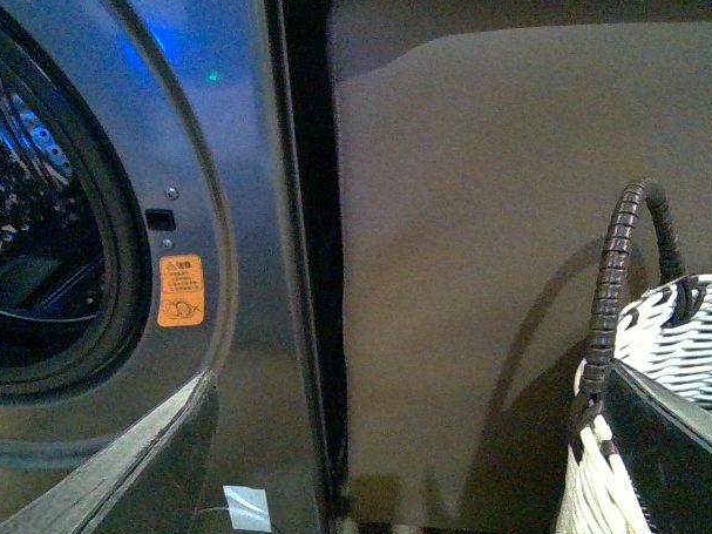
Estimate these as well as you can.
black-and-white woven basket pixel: (687, 350)
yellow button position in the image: Not in frame.
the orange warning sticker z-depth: 34.4 centimeters.
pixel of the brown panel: (490, 252)
